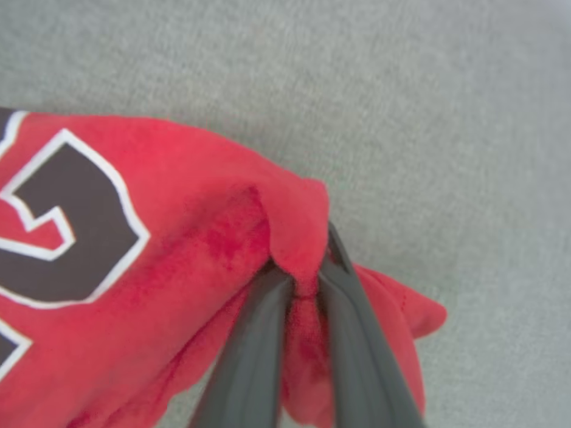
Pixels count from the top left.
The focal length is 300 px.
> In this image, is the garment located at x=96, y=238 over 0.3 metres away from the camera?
No.
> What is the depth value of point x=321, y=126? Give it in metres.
0.132 metres.
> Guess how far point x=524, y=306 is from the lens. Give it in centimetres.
18.2 centimetres.
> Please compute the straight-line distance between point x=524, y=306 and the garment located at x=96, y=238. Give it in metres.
0.241 metres.
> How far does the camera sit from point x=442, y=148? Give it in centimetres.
15.2 centimetres.
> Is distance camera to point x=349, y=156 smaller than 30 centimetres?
Yes.
